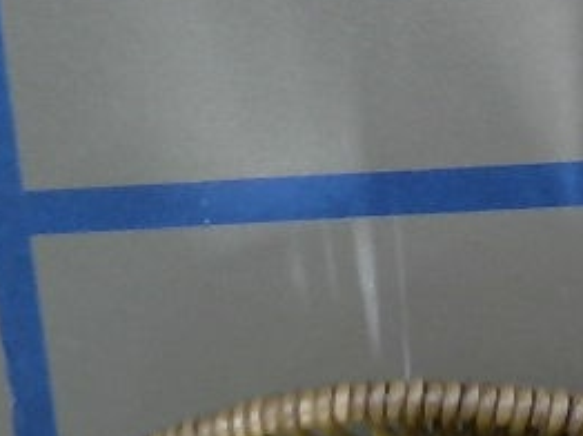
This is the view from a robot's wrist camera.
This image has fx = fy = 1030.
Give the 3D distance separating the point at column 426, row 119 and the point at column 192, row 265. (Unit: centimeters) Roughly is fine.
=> Looks like 6 centimeters.
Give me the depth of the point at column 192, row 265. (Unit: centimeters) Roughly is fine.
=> That's 23 centimeters.
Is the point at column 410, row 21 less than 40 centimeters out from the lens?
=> yep
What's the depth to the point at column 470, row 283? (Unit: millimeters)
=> Somewhere near 223 millimeters.
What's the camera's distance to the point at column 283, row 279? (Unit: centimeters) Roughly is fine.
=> Depth: 23 centimeters.
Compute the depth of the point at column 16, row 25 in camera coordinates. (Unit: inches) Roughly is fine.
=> Somewhere near 9 inches.
